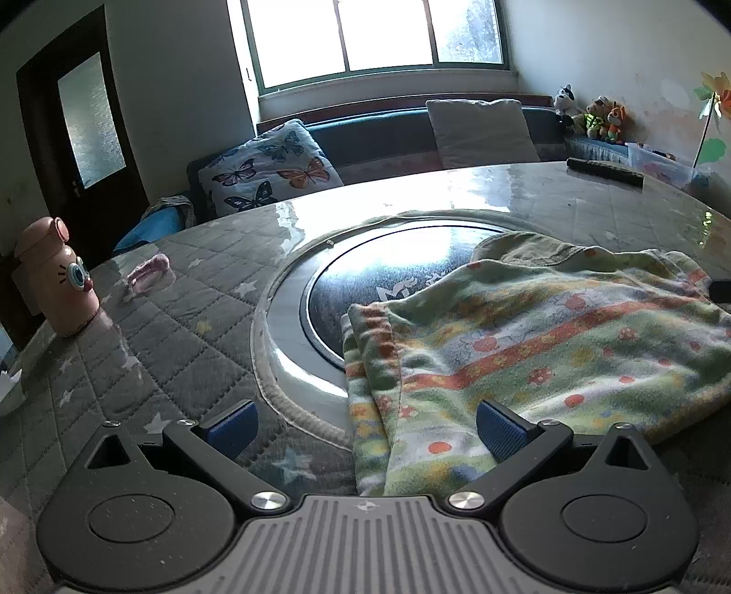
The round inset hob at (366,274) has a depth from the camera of 30.1 centimetres.
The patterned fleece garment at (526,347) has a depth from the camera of 17.4 centimetres.
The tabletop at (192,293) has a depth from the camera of 32.5 centimetres.
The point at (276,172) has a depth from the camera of 143.8 centimetres.
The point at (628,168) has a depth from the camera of 52.7 centimetres.
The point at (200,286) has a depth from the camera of 33.1 centimetres.
